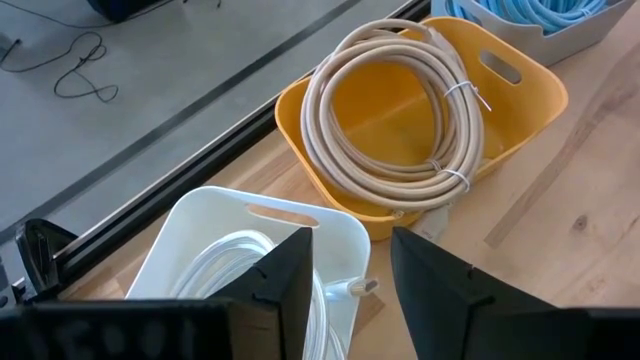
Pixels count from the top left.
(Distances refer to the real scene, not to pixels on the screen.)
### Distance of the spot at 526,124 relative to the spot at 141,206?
358 millimeters.

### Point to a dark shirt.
Dark shirt not found.

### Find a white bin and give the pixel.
192,226

